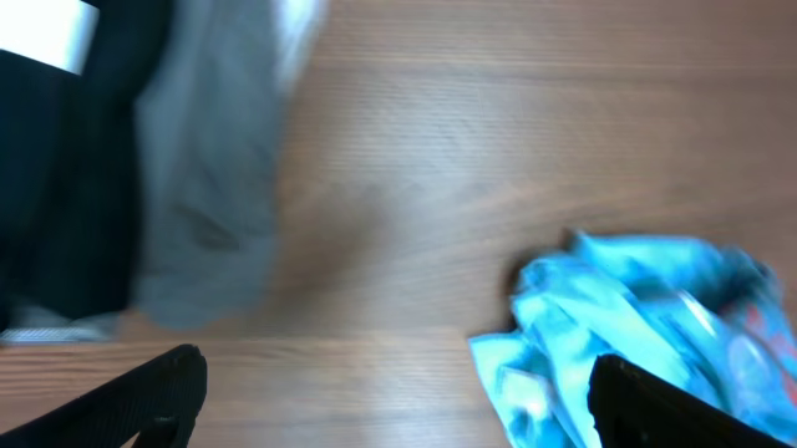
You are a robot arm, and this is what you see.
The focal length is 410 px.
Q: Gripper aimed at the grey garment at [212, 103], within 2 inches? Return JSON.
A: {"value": false}
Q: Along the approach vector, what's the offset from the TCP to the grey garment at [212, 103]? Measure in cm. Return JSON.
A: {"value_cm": 14.8}
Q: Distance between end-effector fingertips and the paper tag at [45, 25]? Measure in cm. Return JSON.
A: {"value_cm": 17.1}
